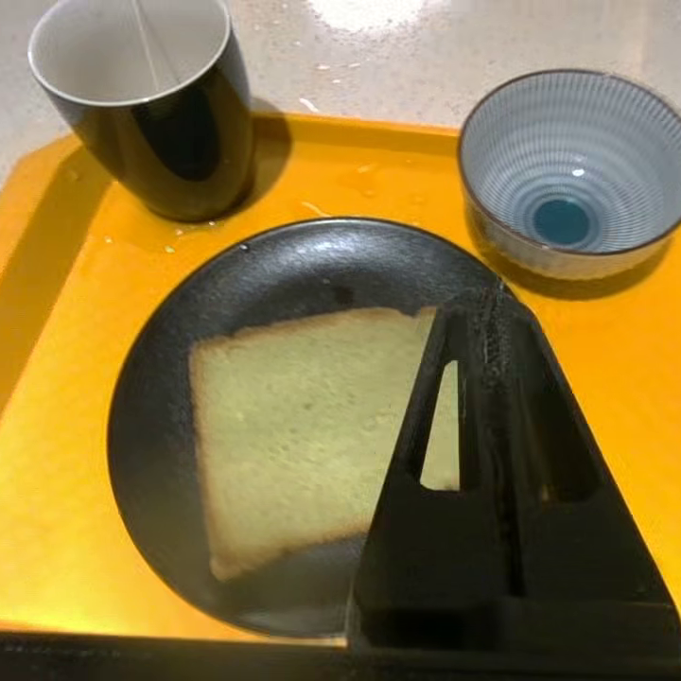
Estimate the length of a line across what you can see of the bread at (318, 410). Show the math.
Actual span ≈ 9.9 cm
Opposite edges: (307, 318), (335, 541)
Span in pixels = √((335 − 307)² + (541 − 318)²) = 225 px
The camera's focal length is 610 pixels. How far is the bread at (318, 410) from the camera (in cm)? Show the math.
Depth = focal length × actual span / span in pixels = 610 × 9.9 / 225 = 26.8 cm
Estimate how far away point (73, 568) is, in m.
0.258
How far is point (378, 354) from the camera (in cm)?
27.3
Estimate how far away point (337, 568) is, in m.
0.243
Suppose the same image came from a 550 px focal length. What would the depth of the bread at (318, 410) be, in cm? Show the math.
Depth = focal length × actual span / span in pixels = 550 × 9.9 / 225 = 24.2 cm
